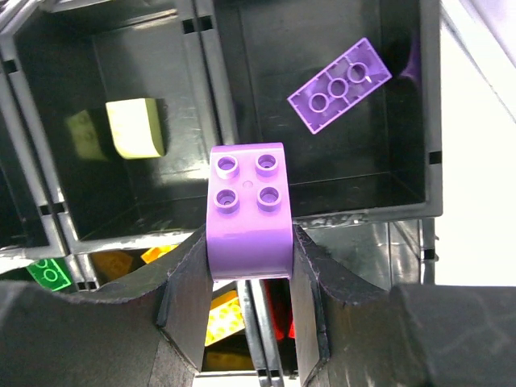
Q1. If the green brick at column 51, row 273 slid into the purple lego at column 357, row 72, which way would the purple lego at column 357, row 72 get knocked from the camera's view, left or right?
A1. Right

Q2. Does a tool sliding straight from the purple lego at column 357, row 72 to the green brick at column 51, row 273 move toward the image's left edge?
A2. Yes

